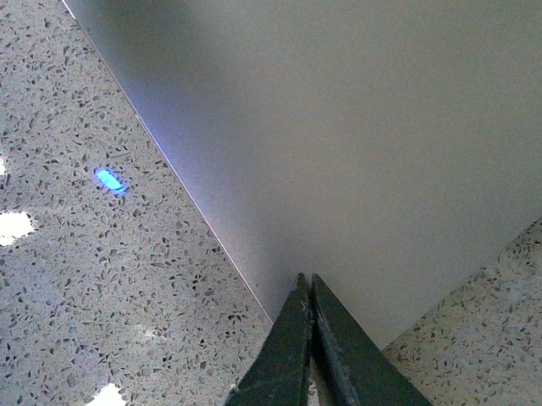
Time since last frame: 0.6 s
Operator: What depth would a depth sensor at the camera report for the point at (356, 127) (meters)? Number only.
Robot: 0.119
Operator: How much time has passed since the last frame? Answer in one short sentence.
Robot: 0.6 s have passed since the last frame.
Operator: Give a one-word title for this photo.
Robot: Corner
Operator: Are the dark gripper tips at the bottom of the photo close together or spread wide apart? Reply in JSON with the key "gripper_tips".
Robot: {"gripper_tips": "close together"}
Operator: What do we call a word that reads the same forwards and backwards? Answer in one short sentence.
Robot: It is called a palindrome.
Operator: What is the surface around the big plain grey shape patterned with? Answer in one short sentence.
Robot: It is covered in small dark and light speckles.
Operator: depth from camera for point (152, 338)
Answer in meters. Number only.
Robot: 0.133
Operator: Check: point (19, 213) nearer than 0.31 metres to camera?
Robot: Yes.
